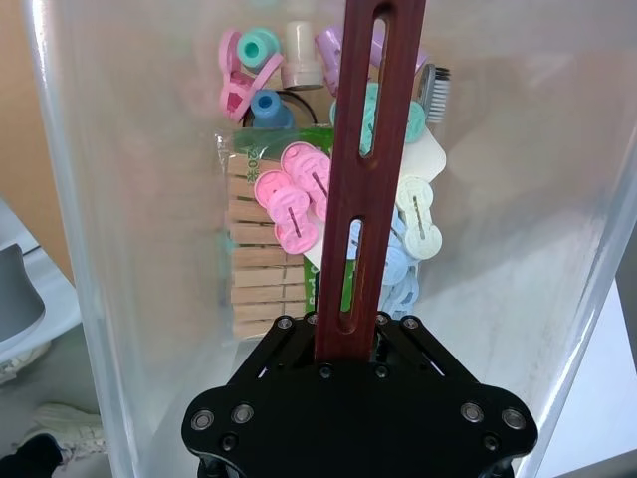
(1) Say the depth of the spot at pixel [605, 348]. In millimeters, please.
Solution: Maybe 403 mm.
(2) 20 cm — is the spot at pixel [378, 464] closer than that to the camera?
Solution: yep
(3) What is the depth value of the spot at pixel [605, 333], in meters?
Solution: The depth is 0.396 m.
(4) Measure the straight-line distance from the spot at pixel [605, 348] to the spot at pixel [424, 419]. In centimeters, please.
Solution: I'd say 40.6 cm.
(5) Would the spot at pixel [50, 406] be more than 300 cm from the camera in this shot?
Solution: nope
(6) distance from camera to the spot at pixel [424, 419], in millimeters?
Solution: It's 108 mm away.
